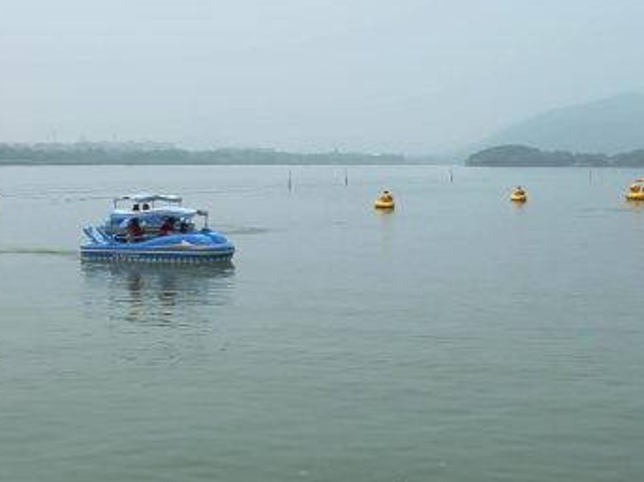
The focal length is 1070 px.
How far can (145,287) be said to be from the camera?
171 ft

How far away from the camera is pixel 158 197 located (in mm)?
66383

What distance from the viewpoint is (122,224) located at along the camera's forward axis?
6320cm

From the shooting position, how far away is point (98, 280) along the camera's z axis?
55001 millimetres

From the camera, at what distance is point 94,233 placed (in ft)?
210

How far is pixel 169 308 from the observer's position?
44864 mm
